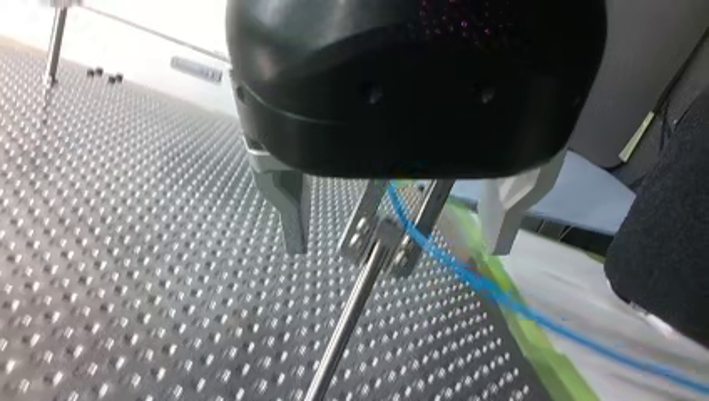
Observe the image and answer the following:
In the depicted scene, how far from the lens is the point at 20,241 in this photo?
0.305 m

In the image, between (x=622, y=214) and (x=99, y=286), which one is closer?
(x=99, y=286)

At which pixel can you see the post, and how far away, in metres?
[340, 335], 0.212 metres

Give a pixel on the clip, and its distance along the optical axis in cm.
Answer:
(385, 228), 19.6 cm

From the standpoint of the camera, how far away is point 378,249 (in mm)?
200

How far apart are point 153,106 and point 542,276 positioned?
1.863ft

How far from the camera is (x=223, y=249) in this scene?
0.390m

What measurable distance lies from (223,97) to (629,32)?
101.5 cm

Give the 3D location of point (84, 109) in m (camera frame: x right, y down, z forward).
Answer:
(-0.311, -0.121, 0.575)

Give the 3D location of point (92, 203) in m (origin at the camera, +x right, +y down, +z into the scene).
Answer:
(-0.201, -0.010, 0.384)

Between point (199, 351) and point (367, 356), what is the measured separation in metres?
0.108

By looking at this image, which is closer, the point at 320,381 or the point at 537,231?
the point at 320,381

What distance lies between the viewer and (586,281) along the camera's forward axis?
2.416 ft

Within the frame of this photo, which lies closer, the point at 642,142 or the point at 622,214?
the point at 622,214

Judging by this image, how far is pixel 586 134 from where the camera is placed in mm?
1348

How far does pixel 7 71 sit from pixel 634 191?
120.7cm

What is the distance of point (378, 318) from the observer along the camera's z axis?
1.258ft

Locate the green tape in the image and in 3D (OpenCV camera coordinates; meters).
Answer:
(537, 355), at (0.149, 0.117, 0.429)

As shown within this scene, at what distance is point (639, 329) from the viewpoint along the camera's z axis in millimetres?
638

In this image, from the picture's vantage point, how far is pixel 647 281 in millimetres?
778
